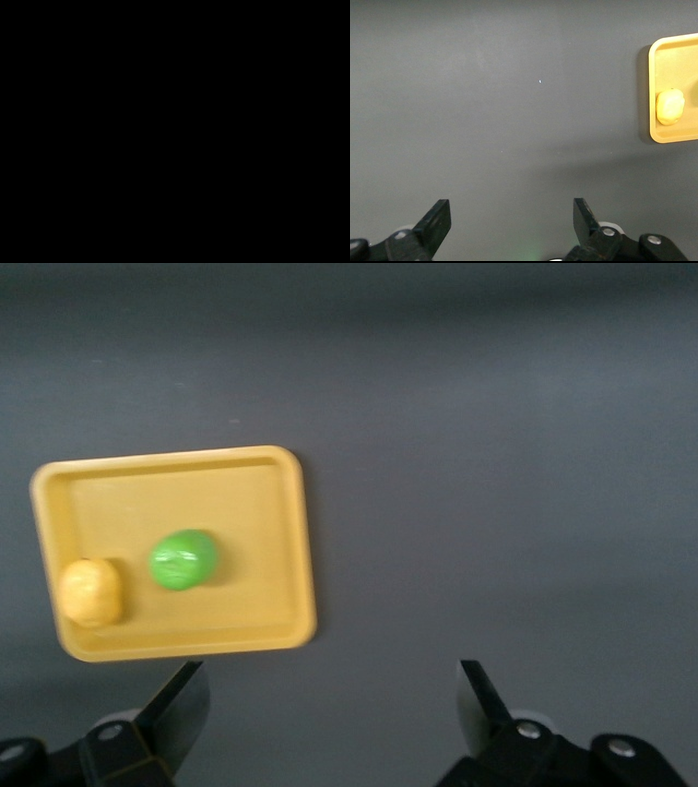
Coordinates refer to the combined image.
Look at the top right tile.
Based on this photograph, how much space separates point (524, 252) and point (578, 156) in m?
0.350

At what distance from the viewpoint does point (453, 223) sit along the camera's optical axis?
642 mm

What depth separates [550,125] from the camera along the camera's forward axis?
577mm

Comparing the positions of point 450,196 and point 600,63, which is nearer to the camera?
point 600,63

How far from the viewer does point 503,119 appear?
1.894ft

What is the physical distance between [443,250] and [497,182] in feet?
0.964

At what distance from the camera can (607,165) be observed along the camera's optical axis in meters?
0.594

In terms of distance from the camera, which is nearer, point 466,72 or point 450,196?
point 466,72

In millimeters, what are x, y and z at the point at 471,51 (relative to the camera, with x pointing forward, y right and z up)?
(546, -141, 212)

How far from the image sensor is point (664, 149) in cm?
58.1

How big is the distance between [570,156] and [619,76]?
0.822ft

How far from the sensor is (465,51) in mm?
547

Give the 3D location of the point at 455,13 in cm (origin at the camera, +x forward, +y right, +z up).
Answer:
(53.1, -17.9, 30.2)

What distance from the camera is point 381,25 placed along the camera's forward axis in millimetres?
541

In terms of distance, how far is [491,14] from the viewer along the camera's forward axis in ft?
1.735

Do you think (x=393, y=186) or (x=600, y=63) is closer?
(x=600, y=63)

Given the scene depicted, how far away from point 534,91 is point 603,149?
0.248 meters
